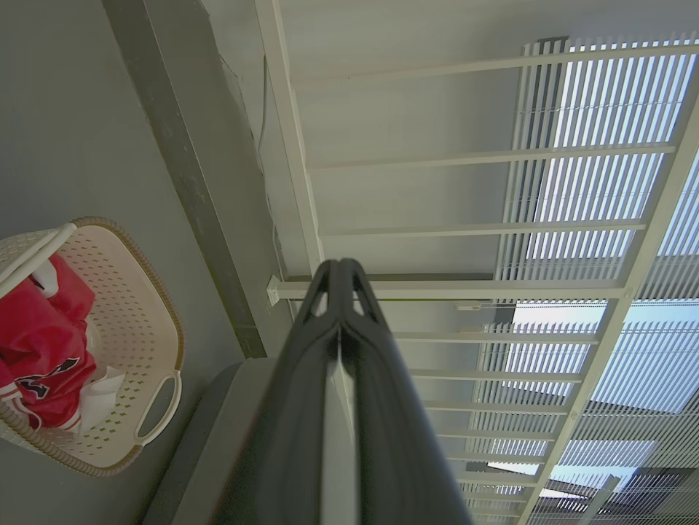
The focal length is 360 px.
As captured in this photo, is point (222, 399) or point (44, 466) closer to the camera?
point (44, 466)

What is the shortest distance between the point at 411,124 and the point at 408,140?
0.05m

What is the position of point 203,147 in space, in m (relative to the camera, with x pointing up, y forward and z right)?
(0.249, 0.735, -0.315)

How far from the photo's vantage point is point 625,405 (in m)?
1.47

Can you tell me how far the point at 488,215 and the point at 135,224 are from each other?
0.99 m

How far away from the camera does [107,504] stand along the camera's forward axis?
1.815ft

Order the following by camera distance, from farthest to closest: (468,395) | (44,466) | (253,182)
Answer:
(468,395) > (253,182) > (44,466)

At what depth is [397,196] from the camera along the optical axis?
1.16 metres

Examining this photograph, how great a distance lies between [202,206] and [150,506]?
1.993 ft

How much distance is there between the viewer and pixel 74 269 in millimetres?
468

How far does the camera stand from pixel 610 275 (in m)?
1.07

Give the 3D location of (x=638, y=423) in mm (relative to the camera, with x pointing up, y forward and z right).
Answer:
(-676, 1529, 1212)

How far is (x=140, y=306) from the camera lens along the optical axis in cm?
51.9

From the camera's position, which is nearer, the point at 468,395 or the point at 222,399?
the point at 222,399

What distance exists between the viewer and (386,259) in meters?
1.27

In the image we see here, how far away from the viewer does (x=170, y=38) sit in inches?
24.54

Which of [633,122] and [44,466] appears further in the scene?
[633,122]

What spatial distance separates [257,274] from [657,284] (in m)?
1.26

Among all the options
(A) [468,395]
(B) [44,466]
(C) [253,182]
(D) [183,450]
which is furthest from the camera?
(A) [468,395]

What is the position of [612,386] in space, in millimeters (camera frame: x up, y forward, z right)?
(-476, 1411, 1015)

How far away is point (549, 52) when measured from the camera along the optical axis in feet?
2.58

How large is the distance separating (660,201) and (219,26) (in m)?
1.11

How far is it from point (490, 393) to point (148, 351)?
1.23 metres
